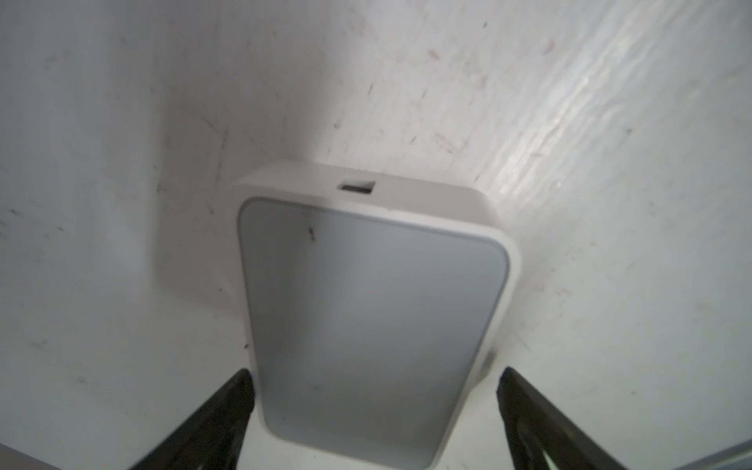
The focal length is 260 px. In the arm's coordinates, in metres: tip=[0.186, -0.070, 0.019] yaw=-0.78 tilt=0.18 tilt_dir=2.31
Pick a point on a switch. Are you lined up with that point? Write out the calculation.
Switch: pixel (366, 325)
Where the gripper would land: (372, 381)
Offset right in the picture ~ -0.001 m
Offset up in the picture ~ 0.033 m
Picture right, in the arm's axes = (cos(yaw), sin(yaw)) = (cos(-0.78), sin(-0.78)) = (0.711, -0.703)
Picture up, in the arm's axes = (-sin(yaw), cos(yaw)) = (0.703, 0.711)
Move = offset right * picture right + offset up * picture up = -0.001 * (0.711, -0.703) + 0.033 * (0.703, 0.711) = (0.022, 0.024) m
Target = tip + move = (0.186, -0.070) + (0.022, 0.024) = (0.208, -0.046) m
Distance to move = sqrt(0.022**2 + 0.024**2) = 0.033 m
Lined up (within 0.02 m)? 0.033 >= 0.02, so no
